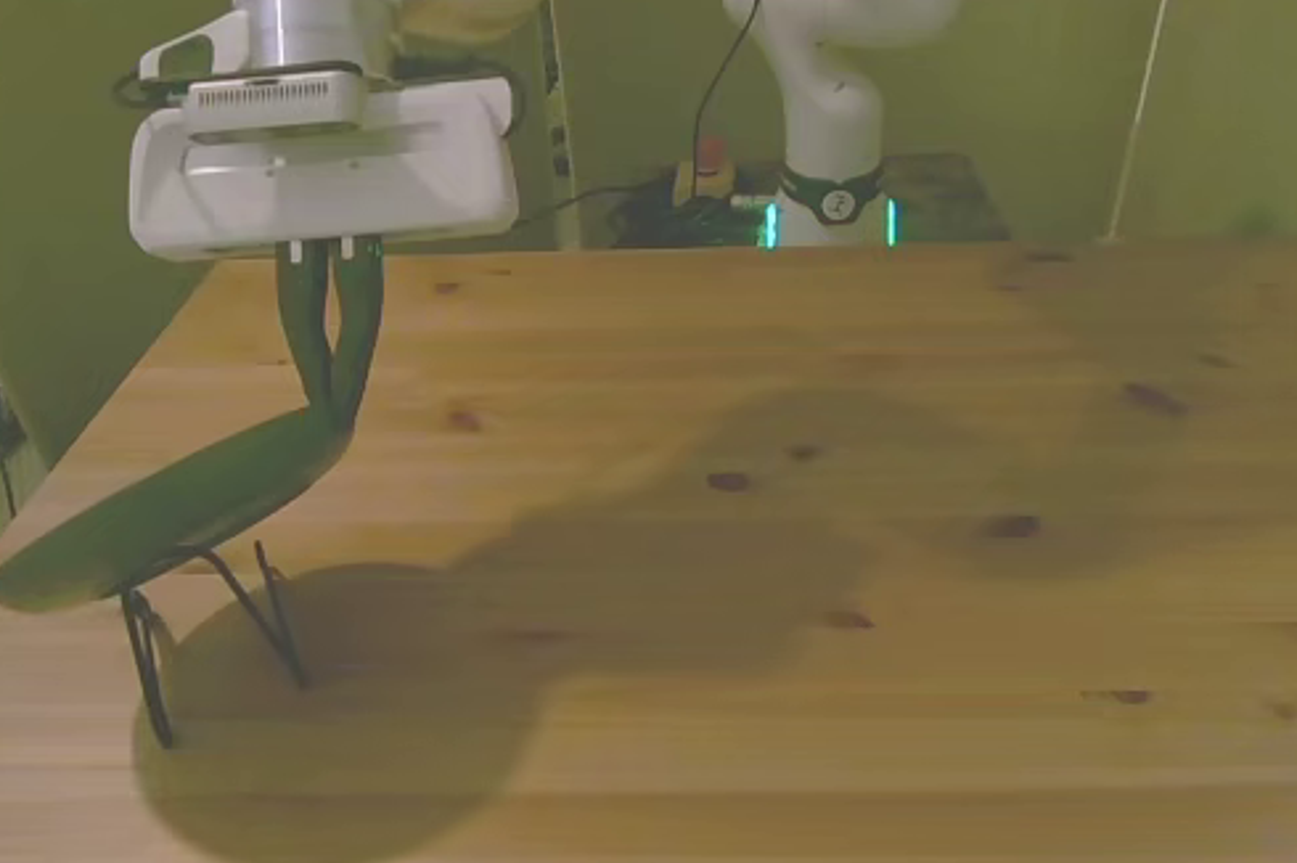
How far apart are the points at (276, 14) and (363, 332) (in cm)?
16.5
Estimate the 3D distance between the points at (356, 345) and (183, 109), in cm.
15.1
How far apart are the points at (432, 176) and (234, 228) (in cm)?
10.7
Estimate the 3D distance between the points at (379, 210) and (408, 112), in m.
0.054
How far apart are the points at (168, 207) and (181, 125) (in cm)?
4.4
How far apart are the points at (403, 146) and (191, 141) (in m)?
0.114
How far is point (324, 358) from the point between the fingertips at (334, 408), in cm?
2.7
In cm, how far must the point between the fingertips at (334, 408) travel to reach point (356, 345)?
3.6
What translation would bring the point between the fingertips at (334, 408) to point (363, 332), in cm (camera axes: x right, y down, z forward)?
1.4, -4.0, 0.3
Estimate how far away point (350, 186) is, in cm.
53.2
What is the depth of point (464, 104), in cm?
53.3
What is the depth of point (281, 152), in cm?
53.6
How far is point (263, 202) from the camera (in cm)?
53.3
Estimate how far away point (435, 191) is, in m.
0.529
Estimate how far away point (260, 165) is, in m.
0.536
